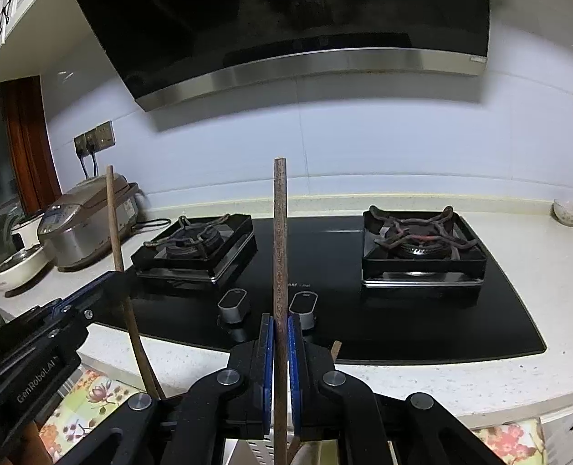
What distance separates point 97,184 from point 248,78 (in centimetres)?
53.2

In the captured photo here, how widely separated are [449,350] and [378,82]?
24.46 inches

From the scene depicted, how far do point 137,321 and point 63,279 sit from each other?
0.435 meters

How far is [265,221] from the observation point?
0.736 metres

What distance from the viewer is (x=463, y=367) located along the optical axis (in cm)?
25.2

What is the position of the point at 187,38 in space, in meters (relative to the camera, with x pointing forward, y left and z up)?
(0.509, 0.223, 0.458)

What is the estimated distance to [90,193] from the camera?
65.4 cm

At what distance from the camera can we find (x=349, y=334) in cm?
33.8

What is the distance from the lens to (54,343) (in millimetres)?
82

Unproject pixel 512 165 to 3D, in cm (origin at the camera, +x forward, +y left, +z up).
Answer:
(58.9, -63.8, 20.6)

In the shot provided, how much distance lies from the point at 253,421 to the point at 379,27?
0.647m

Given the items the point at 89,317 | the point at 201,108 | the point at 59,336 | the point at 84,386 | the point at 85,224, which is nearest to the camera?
the point at 59,336

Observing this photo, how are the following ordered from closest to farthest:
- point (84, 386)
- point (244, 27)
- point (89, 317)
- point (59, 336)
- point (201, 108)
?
point (59, 336)
point (89, 317)
point (84, 386)
point (244, 27)
point (201, 108)

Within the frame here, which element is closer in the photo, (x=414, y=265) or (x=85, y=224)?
(x=414, y=265)

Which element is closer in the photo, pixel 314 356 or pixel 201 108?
pixel 314 356

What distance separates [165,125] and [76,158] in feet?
1.733

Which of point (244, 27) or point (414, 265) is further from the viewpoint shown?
point (244, 27)

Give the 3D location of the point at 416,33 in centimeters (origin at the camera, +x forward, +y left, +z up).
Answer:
(43.3, -27.4, 42.4)

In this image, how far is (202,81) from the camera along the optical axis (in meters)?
0.609

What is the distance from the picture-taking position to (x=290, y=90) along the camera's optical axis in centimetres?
67.3

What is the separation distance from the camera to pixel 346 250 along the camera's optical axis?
0.541 meters

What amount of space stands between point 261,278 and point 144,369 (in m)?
0.330

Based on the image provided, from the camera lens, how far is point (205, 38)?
0.511 metres
